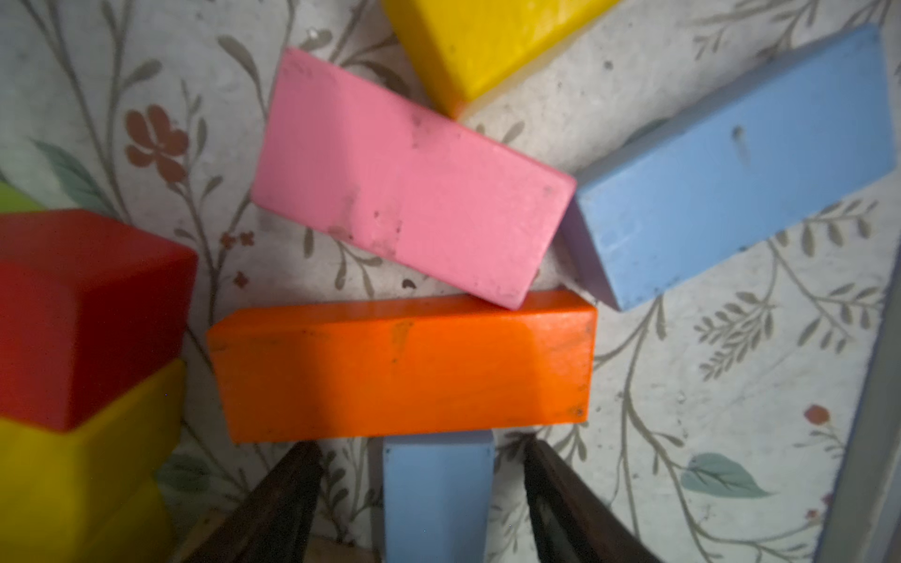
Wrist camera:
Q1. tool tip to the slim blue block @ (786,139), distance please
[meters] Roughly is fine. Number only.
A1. 0.11

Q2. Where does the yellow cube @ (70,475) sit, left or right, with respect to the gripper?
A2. left

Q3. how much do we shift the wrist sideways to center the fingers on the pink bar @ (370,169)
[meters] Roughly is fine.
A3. left 0.01

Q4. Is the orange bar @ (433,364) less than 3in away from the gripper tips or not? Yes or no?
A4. Yes.

